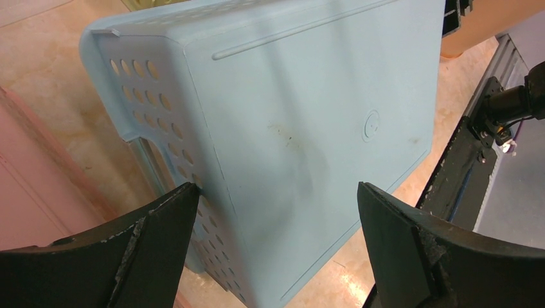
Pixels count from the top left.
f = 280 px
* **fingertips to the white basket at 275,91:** 5.2 cm.
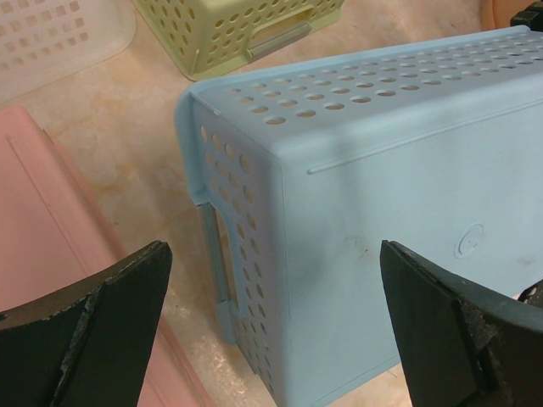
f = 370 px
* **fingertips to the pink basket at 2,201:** 15.0 cm.
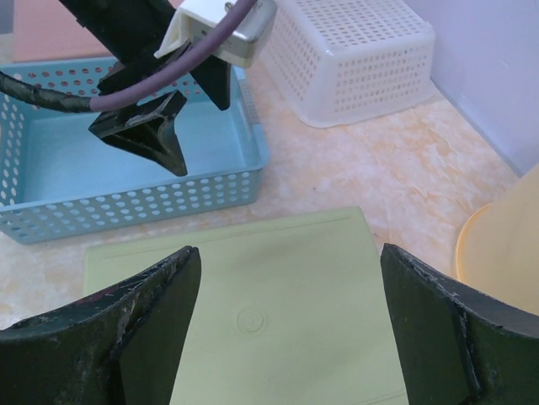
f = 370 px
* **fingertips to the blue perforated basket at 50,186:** 41.9 cm.
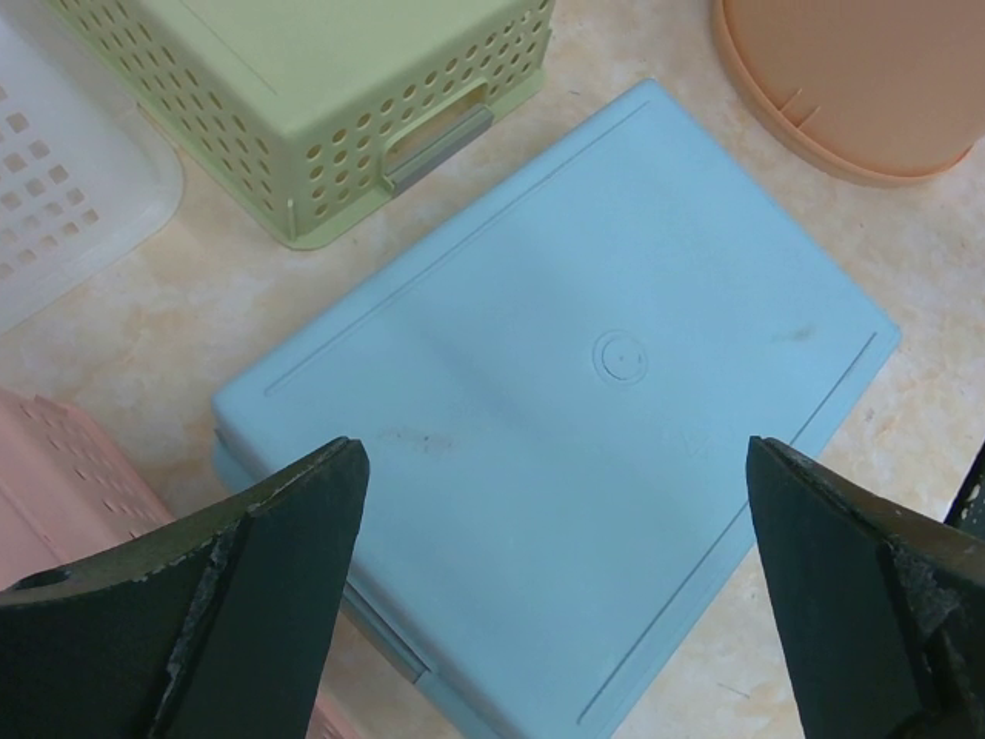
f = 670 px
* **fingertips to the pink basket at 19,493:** 18.3 cm.
